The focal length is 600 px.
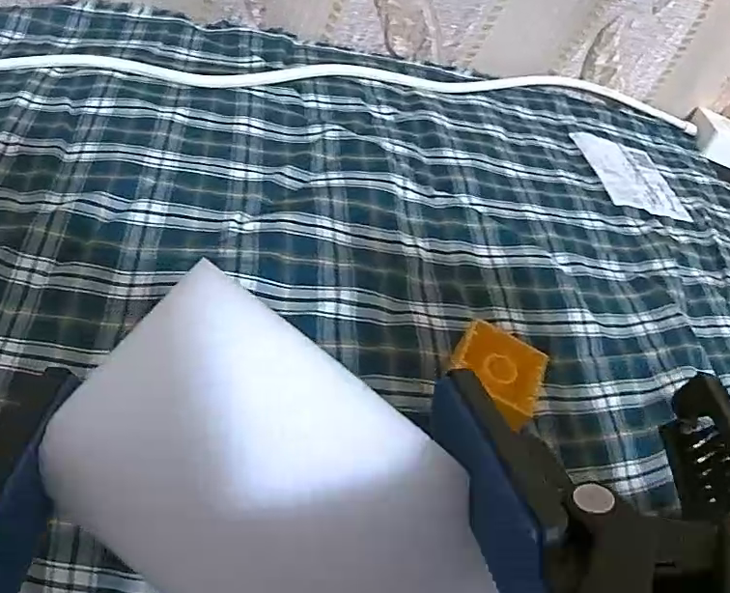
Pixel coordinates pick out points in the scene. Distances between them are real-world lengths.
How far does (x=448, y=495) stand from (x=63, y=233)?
183 mm

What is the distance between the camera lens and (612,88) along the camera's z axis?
43.0 centimetres

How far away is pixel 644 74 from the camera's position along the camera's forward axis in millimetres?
422

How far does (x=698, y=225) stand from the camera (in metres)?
0.363

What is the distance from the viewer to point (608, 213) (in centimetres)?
33.6

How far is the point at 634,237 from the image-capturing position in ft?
1.075

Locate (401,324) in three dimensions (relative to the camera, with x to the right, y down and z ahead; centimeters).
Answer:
(1.4, 1.1, 23.3)

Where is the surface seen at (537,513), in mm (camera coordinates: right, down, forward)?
(26, 31, 79)

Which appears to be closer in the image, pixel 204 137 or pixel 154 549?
pixel 154 549

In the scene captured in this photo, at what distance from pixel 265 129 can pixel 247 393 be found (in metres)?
0.222

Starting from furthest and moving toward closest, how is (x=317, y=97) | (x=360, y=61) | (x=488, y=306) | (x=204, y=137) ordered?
(x=360, y=61), (x=317, y=97), (x=204, y=137), (x=488, y=306)

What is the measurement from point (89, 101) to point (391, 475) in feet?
0.854

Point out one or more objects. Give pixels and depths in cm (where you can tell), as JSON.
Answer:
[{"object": "white foam block", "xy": [266, 503], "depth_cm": 9.3}, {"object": "white cable", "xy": [121, 69]}]

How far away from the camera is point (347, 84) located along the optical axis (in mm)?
346

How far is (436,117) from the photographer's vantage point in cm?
34.7

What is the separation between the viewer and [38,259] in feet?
0.657

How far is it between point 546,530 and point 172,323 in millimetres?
71

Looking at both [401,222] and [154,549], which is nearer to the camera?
[154,549]
